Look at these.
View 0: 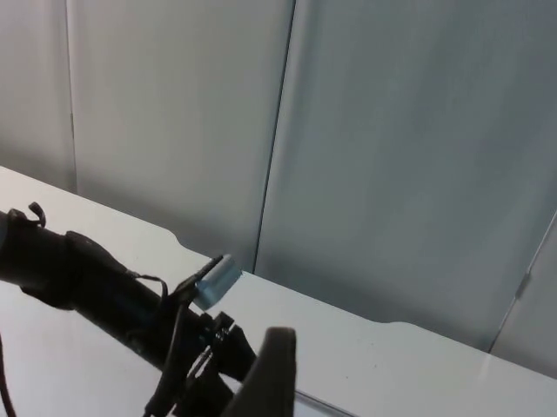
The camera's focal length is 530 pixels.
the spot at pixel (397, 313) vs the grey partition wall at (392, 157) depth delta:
11.4 centimetres
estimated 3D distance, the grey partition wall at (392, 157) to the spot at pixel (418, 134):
4.8 centimetres
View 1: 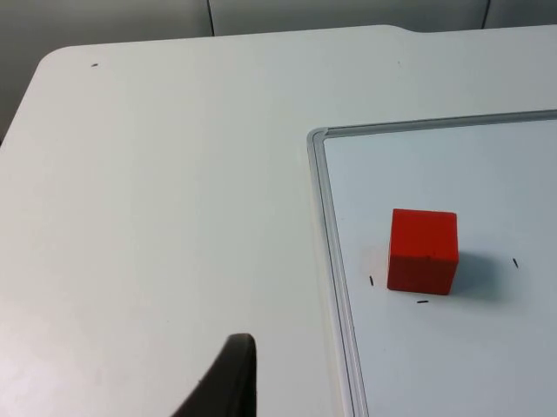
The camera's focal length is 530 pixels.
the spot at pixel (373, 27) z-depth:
74.6 centimetres
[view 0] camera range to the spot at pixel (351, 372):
69.7 centimetres
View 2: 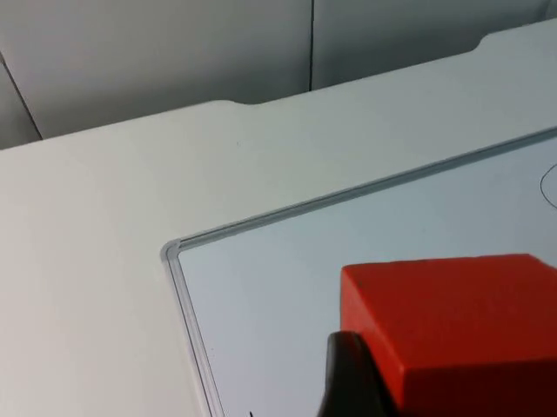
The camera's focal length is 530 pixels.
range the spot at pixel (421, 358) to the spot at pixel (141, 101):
72.1 centimetres
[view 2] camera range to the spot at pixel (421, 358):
9.3 centimetres
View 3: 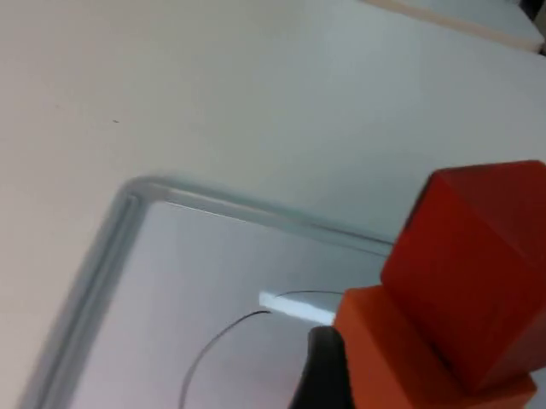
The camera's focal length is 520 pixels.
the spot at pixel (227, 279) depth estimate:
26.6 centimetres
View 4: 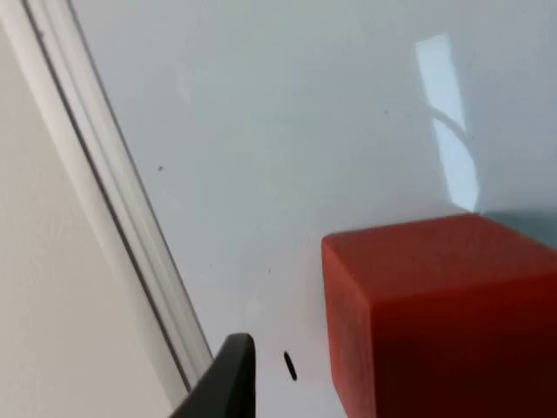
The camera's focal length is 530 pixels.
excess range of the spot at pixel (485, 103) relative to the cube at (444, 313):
5.6 centimetres
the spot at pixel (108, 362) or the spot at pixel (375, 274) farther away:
the spot at pixel (108, 362)
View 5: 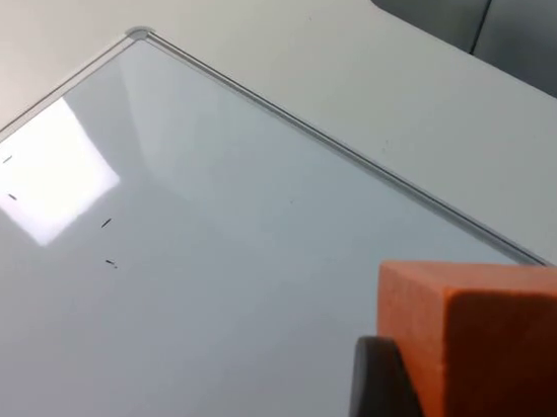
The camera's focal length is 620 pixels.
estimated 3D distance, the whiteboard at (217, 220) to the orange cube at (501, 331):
46.2 centimetres
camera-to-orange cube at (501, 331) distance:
8.8 centimetres
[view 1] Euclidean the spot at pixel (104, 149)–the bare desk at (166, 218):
13.8 centimetres
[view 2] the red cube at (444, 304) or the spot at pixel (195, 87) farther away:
the spot at pixel (195, 87)
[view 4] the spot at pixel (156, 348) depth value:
18.3 centimetres
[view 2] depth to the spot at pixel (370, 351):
10.3 centimetres
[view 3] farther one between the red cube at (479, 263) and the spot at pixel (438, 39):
the spot at pixel (438, 39)
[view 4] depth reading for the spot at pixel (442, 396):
13.3 centimetres
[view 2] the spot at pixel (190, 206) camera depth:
61.0 centimetres
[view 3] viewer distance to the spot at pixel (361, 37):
57.4 centimetres
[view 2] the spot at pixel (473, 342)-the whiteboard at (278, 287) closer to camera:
the spot at pixel (473, 342)
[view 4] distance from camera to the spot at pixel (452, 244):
15.6 centimetres
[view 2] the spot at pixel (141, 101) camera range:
75.3 centimetres
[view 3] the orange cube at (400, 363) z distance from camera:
17.1 centimetres
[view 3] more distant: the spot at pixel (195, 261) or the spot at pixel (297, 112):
the spot at pixel (297, 112)
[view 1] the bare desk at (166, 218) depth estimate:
52.5 centimetres
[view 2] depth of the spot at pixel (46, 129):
74.2 centimetres
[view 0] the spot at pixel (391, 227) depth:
77.5 centimetres
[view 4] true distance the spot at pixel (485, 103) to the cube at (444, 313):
8.9 centimetres
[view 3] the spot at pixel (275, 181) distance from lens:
34.4 centimetres
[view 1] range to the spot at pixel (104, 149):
59.9 centimetres
